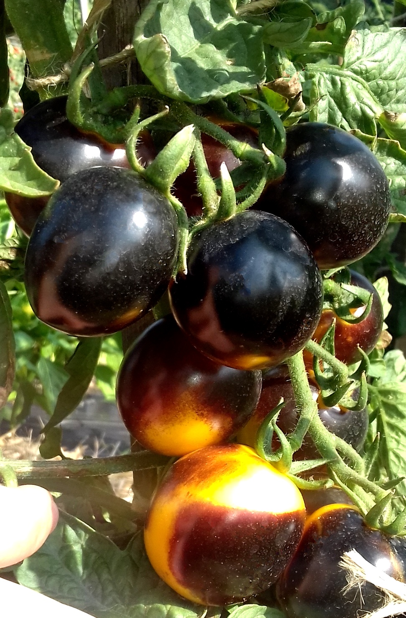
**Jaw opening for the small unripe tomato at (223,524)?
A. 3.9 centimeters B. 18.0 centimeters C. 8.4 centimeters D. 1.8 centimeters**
A.

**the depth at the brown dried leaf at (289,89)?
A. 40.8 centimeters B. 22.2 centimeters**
B.

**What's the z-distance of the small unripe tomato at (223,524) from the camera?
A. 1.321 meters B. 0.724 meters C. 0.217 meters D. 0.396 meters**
C.

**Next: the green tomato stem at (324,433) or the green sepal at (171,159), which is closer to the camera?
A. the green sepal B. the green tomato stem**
A.

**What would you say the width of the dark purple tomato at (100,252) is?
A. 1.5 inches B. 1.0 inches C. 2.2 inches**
A.

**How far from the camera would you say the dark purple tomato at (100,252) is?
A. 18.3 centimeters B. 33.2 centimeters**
A.

